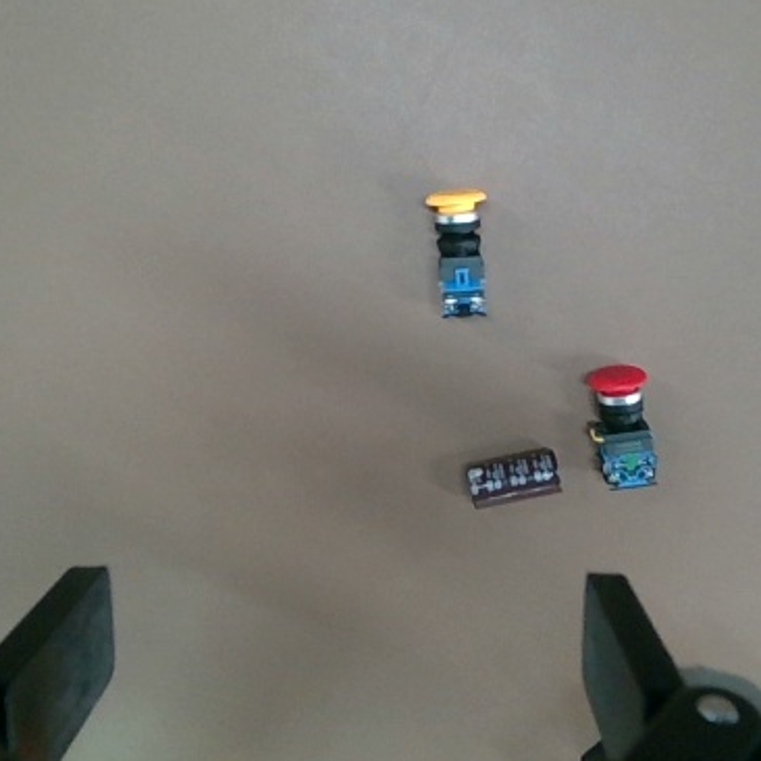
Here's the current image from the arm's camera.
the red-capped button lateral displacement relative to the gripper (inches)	right 5.9
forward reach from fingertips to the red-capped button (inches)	14.5
